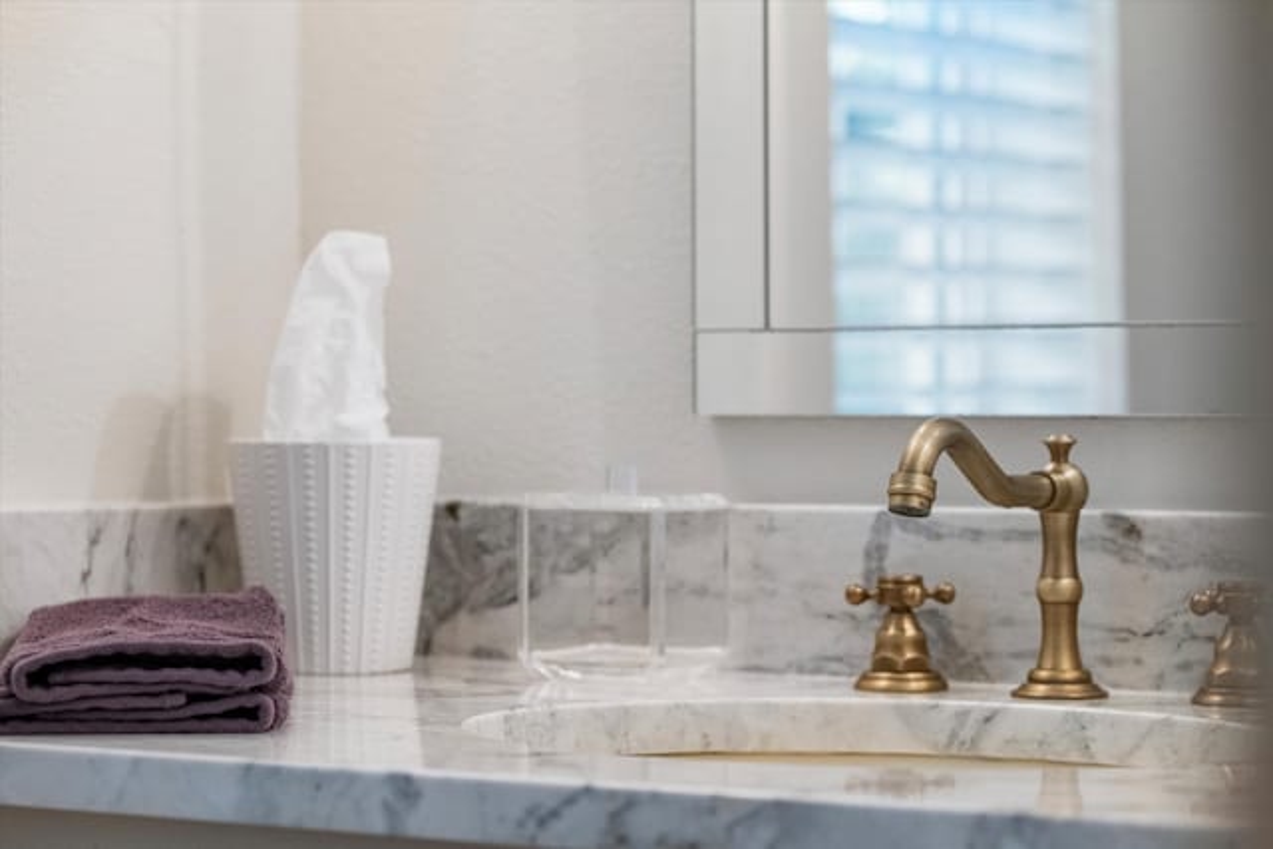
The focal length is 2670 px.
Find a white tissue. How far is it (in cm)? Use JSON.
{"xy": [333, 346], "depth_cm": 166.4}
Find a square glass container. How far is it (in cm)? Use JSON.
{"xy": [621, 583], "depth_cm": 165.2}
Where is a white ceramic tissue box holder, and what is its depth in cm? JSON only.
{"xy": [339, 543], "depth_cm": 163.0}
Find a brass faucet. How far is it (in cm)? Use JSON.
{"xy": [1057, 535], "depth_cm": 153.4}
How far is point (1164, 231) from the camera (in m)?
1.548
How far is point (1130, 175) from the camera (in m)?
1.561
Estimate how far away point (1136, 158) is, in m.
1.560
